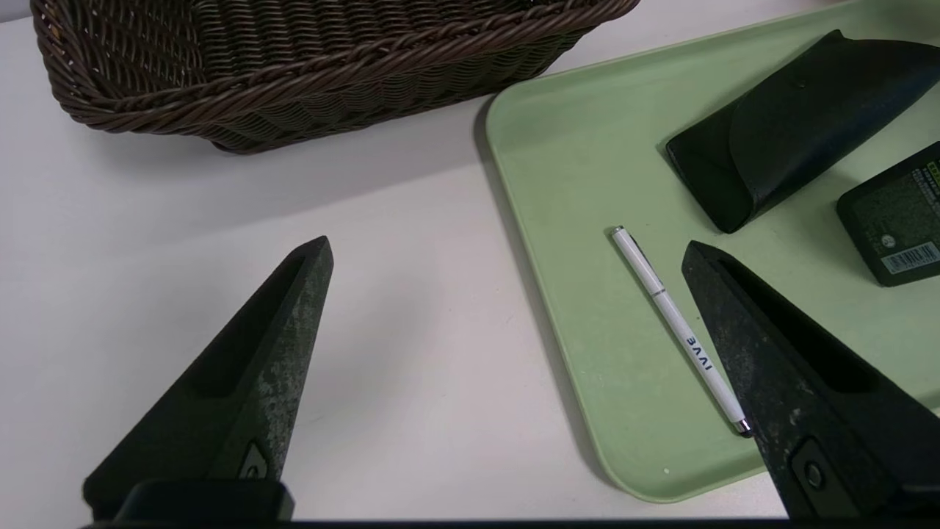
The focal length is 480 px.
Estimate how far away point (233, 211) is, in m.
0.307
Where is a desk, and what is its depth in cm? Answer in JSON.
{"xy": [412, 308], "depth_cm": 28.8}
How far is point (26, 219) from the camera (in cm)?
30.5
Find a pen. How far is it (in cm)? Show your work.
Location: (680, 327)
Edges: (616, 227), (749, 436)
Span in pixels = sqrt((749 - 616)**2 + (436 - 227)**2) = 248 px
Real span ~ 13.9 cm
Depth = focal length * real span / span in pixels = 480 * 13.9 / 248 = 26.9 cm
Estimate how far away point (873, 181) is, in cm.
27.3
